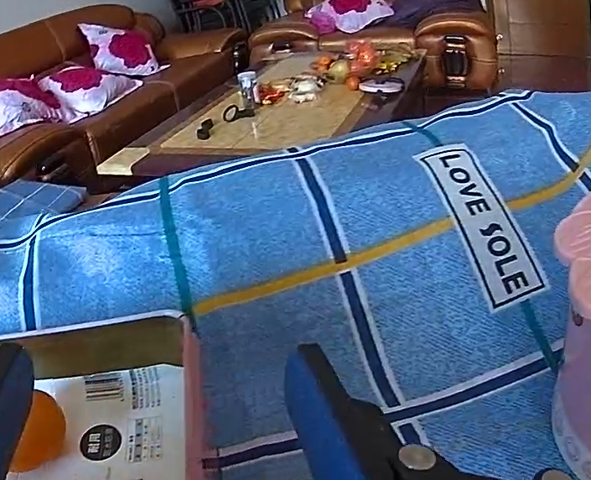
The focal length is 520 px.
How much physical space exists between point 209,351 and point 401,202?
12.0 centimetres

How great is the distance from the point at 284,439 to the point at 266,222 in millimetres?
107

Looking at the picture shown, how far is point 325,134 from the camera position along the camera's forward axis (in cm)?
139.3

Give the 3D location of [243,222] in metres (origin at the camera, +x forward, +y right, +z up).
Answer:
(0.258, -0.026, 0.009)

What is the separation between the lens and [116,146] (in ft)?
6.86

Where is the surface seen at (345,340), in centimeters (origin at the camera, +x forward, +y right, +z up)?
(23.5, 2.4, -4.6)

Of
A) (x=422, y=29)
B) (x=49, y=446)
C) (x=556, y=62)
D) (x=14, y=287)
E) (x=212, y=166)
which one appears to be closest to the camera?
(x=49, y=446)

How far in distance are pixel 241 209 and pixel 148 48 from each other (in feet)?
9.80

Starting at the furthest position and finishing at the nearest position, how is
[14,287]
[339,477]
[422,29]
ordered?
[422,29]
[14,287]
[339,477]

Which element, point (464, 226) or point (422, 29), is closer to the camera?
point (464, 226)

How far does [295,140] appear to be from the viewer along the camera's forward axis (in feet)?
4.51

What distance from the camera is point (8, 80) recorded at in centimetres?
201.1

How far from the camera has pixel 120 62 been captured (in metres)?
2.65

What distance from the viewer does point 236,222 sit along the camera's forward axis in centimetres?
25.8

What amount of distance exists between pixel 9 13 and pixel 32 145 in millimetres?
1423

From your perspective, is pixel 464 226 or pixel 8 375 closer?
pixel 8 375

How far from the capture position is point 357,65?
177.0cm

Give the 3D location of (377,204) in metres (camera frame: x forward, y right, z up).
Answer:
(0.260, 0.042, 0.017)

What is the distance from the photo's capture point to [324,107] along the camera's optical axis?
5.175 ft

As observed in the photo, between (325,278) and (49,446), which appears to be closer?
(49,446)

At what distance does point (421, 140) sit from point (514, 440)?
172 millimetres

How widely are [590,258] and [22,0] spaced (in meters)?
3.32

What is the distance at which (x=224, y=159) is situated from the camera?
1334 mm
